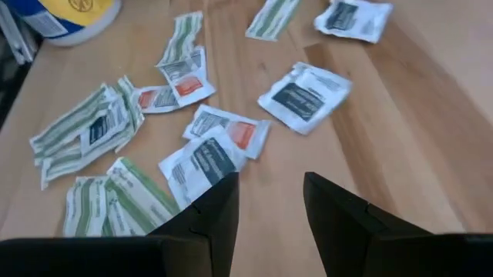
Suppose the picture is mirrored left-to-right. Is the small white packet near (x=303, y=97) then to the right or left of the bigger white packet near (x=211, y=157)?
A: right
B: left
B
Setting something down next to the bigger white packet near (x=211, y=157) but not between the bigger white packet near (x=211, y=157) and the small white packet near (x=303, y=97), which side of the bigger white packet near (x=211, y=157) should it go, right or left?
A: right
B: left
B
